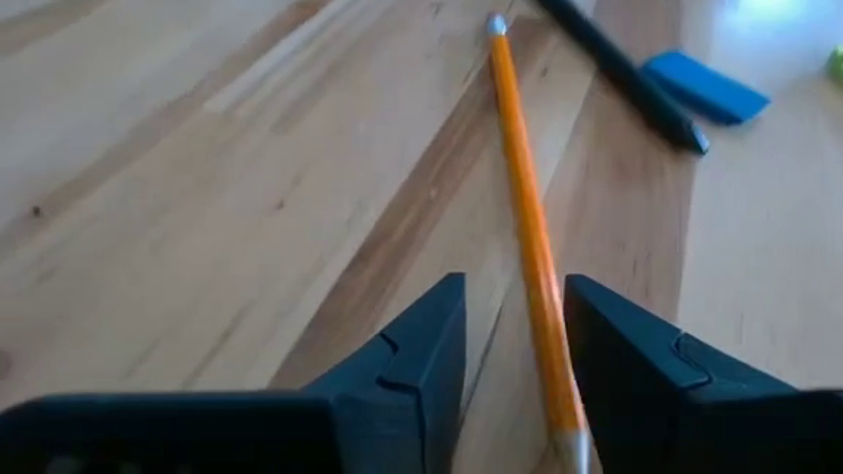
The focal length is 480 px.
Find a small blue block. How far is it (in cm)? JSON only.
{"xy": [707, 89], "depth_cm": 17.8}
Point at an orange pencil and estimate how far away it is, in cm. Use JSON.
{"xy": [530, 226], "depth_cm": 13.8}
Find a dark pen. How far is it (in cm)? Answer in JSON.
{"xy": [608, 56], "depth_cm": 19.5}
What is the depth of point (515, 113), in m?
0.17
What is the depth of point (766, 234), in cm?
14.2
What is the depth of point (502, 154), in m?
0.16
